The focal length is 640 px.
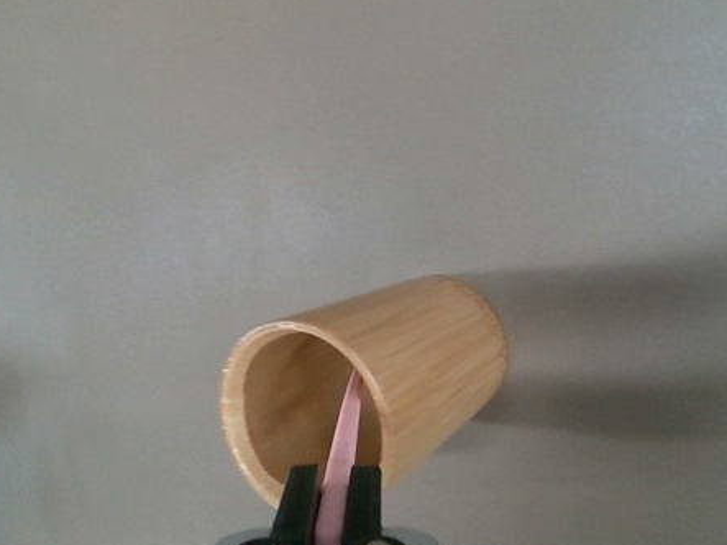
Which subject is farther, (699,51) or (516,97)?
(516,97)

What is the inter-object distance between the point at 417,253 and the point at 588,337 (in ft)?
0.331

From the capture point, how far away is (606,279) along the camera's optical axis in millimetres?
302

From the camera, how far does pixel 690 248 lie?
281mm

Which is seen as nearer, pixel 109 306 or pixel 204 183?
pixel 204 183

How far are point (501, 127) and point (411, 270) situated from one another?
3.64 inches

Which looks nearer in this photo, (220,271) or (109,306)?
(220,271)

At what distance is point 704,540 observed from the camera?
294 millimetres

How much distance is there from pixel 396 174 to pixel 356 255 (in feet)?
0.177

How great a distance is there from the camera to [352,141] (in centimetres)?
36.6

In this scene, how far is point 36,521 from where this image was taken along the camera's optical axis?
606mm

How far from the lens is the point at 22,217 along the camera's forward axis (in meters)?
0.550

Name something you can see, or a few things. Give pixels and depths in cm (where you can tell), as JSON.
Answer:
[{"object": "stick", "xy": [343, 448], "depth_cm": 18.4}, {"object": "orange-brown wooden cup", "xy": [370, 384]}]

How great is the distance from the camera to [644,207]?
289 mm

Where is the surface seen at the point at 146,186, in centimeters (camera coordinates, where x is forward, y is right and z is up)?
(46.1, -15.6, 6.2)

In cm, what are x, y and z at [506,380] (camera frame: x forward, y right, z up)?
(33.7, 7.6, -5.7)

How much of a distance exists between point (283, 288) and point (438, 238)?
0.378 feet

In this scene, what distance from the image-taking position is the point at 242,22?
0.396 meters
